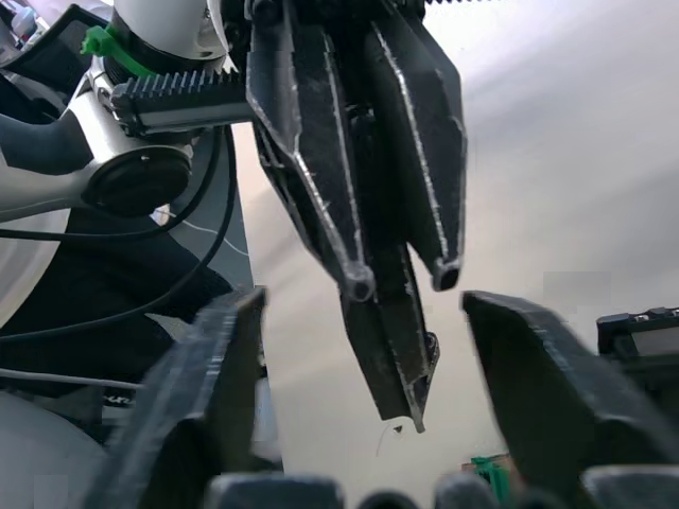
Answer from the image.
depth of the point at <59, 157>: 9.3in
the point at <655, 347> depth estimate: 5.0in
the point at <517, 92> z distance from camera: 11.4in
